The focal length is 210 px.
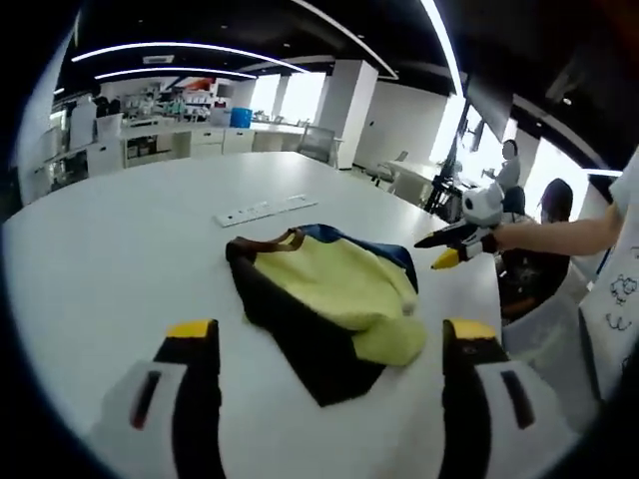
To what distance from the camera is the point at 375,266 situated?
0.333 meters

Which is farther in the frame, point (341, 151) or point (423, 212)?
point (341, 151)

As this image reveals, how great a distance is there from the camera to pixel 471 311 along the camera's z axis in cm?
33.5

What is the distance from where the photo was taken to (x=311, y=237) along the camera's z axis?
41.4 centimetres

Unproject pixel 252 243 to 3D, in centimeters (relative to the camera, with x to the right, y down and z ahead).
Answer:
(-12.7, 1.7, 33.2)

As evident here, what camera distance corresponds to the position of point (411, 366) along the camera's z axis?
0.219 metres

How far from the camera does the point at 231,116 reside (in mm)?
2203

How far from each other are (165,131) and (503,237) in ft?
8.440

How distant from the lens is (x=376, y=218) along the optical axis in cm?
61.8

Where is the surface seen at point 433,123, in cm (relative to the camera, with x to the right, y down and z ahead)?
(247.2, -259.1, 400.2)

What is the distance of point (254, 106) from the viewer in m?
5.598

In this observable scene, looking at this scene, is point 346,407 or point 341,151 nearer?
point 346,407

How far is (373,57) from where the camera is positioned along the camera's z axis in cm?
306.1

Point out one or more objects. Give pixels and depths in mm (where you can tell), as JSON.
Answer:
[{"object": "flat white strip", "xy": [266, 211], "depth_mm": 480}, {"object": "bare forearm", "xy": [559, 235]}, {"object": "blue bin", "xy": [241, 117], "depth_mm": 2173}, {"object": "wide white pillar", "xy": [349, 110], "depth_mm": 3952}]

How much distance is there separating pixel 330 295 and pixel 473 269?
0.460 metres

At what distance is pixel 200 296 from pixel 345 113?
464.9 centimetres

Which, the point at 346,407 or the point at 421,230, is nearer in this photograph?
the point at 346,407

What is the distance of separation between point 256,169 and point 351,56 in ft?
15.127
